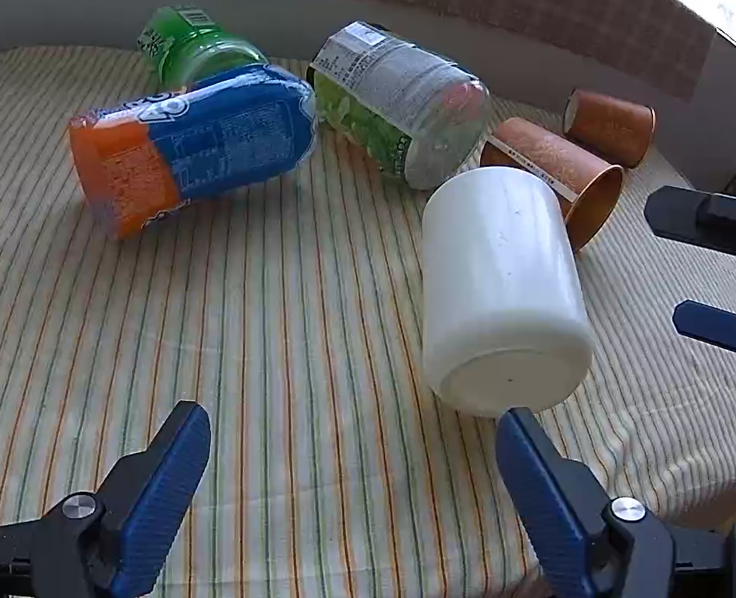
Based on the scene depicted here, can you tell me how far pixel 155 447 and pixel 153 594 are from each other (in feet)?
0.29

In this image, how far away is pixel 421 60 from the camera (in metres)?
0.26

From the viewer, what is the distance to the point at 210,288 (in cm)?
21.8

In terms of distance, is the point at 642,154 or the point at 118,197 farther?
the point at 642,154

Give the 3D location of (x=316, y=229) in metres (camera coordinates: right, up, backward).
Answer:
(-0.028, 0.038, -0.260)

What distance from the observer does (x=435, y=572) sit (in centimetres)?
16.3

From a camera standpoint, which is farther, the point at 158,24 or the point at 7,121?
the point at 158,24

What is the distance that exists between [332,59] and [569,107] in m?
0.29

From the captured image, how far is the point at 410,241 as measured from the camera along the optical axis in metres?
0.28

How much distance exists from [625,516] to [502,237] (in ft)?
0.44

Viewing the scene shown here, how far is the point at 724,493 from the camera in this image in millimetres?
229

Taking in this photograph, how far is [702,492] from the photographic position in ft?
0.71

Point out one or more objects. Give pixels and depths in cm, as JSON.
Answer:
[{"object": "white cup", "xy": [501, 286], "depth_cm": 17.4}]

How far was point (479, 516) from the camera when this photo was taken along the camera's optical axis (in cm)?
18.2

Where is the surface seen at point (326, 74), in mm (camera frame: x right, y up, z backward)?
(-26, 143, -281)

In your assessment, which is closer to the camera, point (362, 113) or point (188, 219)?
point (188, 219)

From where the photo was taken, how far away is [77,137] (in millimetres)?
175

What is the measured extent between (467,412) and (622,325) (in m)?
0.16
